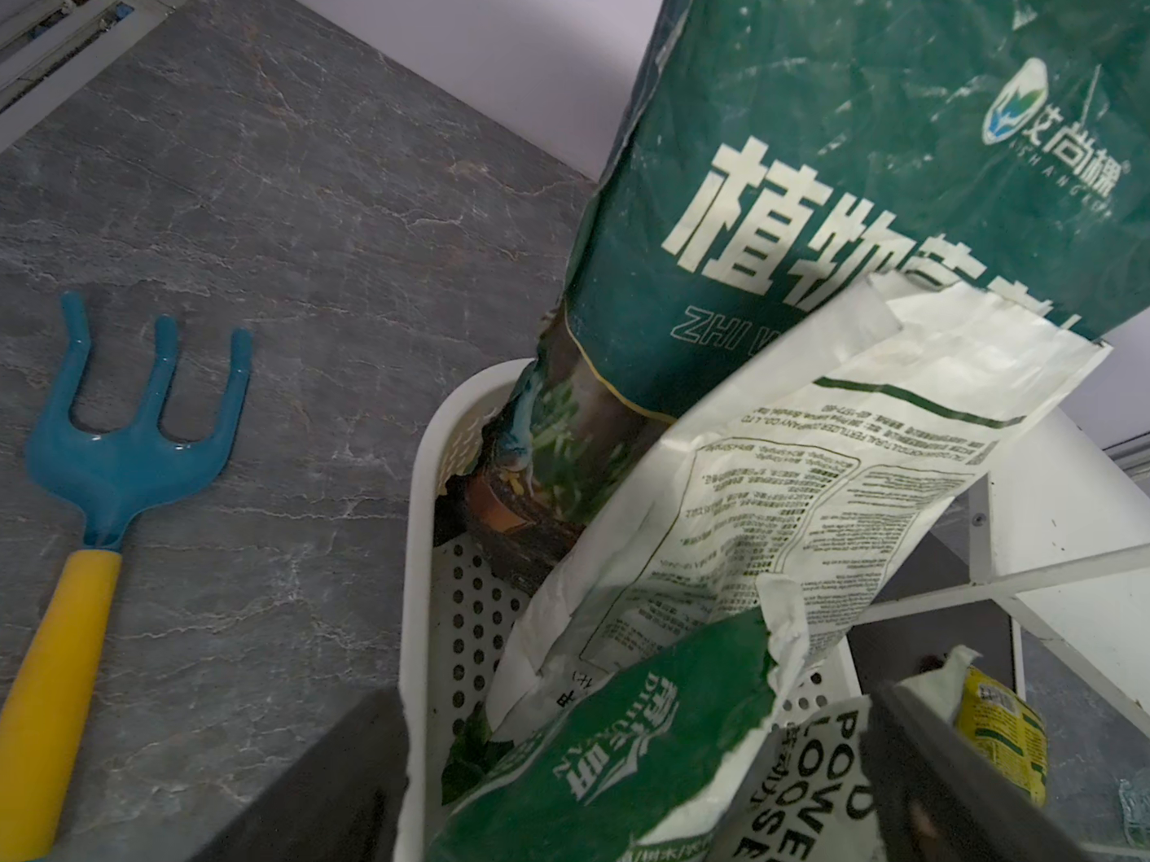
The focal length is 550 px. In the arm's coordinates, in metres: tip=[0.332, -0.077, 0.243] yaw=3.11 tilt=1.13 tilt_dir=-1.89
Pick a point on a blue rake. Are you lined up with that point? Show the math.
Blue rake: pixel (98, 464)
Going straight down, the gripper lands at: (383, 764)
Error right in the picture ≈ -0.148 m
Error up in the picture ≈ 0.105 m
Picture right, in the arm's axes = (cos(yaw), sin(yaw)) = (cos(3.11), sin(3.11)) = (-1.000, 0.032)
Picture up, in the arm's axes = (-sin(yaw), cos(yaw)) = (-0.032, -1.000)
Move = error right · picture right + error up · picture up = -0.148 · (-1.000, 0.032) + 0.105 · (-0.032, -1.000) = (0.145, -0.110) m
Target = tip + move = (0.332, -0.077) + (0.145, -0.110) = (0.477, -0.187) m
Distance to move = √(0.145² + (-0.110)²) = 0.182 m
Lined up (within 0.02 m)? 0.182 ≥ 0.02, so no
